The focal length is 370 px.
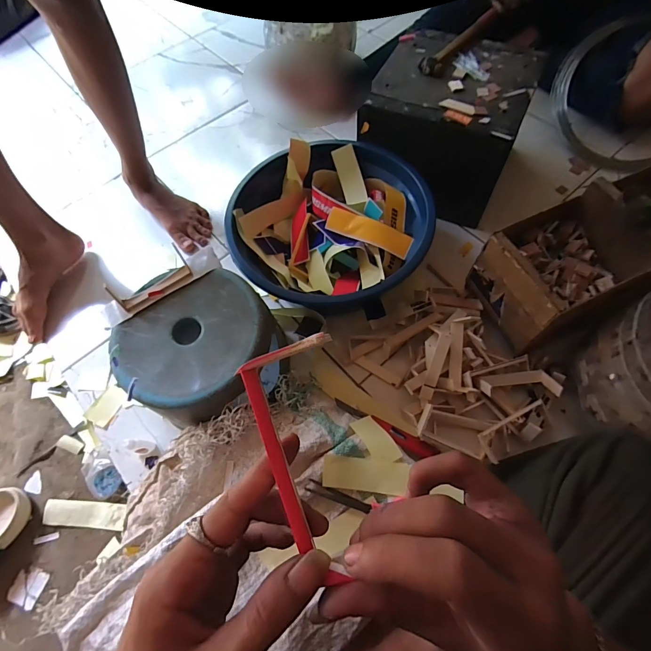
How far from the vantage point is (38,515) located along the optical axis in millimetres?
689

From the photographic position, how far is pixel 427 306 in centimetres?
64.0

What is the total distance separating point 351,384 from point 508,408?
25.7 centimetres

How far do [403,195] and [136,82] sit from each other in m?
0.843

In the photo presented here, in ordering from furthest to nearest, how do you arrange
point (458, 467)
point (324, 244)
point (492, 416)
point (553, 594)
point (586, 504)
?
point (324, 244), point (492, 416), point (586, 504), point (458, 467), point (553, 594)

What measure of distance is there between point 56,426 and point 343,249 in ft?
2.258

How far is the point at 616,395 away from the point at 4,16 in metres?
1.864

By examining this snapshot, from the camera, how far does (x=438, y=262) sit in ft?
2.402

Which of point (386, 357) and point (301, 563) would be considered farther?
point (386, 357)

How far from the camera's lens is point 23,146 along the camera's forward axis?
934mm

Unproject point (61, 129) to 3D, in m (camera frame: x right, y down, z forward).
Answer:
(-0.692, -0.514, 0.975)

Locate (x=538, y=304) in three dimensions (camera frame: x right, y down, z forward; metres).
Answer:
(0.302, -0.029, 0.517)

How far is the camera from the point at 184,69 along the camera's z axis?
1072 mm

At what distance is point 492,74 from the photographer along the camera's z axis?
0.656 metres

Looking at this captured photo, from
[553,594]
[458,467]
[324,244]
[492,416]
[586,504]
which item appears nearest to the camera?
[553,594]

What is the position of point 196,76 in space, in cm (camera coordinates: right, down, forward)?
(-36.5, -70.3, 104.9)

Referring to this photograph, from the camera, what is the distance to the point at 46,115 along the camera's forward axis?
3.296 feet

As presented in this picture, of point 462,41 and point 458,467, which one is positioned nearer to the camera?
point 458,467

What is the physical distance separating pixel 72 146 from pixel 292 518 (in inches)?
44.97

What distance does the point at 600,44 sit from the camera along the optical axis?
0.786 m

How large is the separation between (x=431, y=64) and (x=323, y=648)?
89.7 cm

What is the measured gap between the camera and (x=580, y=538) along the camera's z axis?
1.374 ft

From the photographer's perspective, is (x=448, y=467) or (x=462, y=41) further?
(x=462, y=41)
